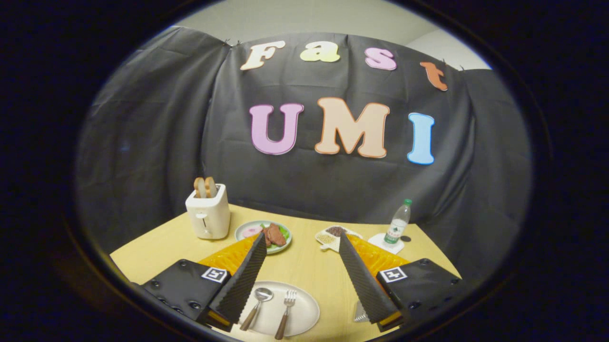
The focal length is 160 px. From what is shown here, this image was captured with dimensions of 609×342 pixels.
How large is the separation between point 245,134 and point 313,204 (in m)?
0.593

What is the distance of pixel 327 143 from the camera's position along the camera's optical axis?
759mm

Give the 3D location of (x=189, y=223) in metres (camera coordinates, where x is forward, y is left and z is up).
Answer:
(0.504, 0.513, -0.228)

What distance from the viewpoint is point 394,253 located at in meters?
0.457

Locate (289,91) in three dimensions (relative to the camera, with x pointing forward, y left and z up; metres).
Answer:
(0.734, 0.101, 0.543)

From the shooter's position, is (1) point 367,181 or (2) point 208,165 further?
(2) point 208,165

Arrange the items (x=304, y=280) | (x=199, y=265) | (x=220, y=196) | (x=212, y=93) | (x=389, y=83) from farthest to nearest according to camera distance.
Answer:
(x=212, y=93)
(x=389, y=83)
(x=220, y=196)
(x=304, y=280)
(x=199, y=265)

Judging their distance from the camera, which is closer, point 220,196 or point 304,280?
point 304,280

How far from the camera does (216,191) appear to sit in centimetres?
52.6

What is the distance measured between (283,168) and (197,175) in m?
0.615

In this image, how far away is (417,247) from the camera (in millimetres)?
475

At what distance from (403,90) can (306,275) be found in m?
1.080

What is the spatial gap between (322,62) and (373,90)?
35.4 centimetres

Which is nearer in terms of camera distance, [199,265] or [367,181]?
[199,265]

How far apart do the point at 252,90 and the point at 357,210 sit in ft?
3.314

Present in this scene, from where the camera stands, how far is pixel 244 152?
838mm

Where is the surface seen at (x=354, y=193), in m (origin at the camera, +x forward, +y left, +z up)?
(0.787, -0.244, -0.095)

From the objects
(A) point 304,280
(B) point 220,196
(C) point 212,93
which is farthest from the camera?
(C) point 212,93

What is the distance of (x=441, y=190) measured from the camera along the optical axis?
2.162 feet

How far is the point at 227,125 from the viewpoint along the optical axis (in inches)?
32.12

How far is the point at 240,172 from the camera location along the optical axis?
2.852ft

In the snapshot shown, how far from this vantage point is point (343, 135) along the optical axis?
2.423ft

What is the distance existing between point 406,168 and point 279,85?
0.869 metres
